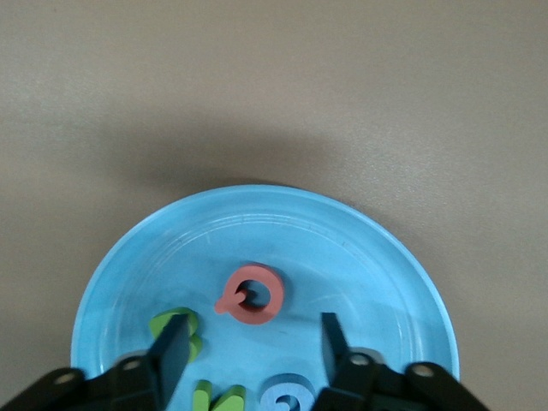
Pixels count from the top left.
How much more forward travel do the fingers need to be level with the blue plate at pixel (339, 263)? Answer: 0.5in
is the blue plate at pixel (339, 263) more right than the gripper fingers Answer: yep
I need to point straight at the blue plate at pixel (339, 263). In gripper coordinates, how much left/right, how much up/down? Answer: right: 1.7in, up: 1.1in
